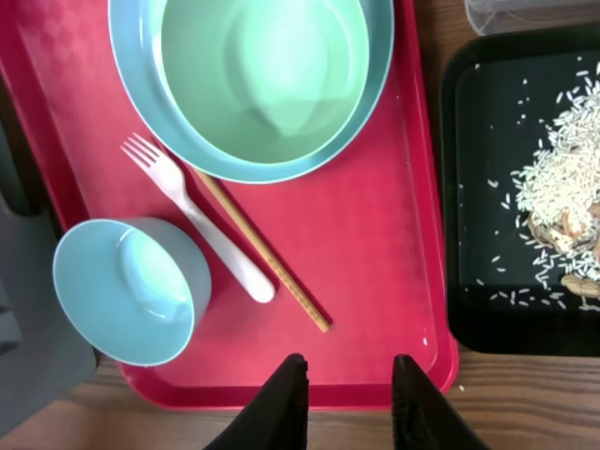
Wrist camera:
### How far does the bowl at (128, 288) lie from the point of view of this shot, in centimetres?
34.9

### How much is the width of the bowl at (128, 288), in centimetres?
11.7

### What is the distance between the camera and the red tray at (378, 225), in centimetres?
28.7

